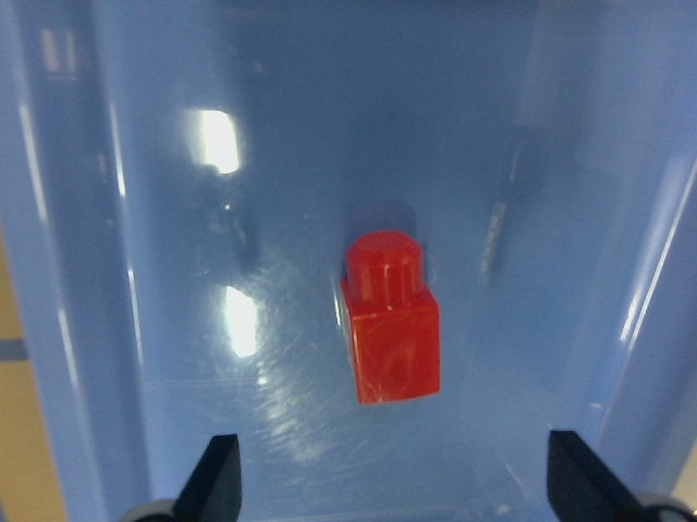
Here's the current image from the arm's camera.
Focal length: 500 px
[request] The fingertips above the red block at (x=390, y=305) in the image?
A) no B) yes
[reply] A
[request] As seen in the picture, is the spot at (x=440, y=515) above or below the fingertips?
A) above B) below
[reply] B
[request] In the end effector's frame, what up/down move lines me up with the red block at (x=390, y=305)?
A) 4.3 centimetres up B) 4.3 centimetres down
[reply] A
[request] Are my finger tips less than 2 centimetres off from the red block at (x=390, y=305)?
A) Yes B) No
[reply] B
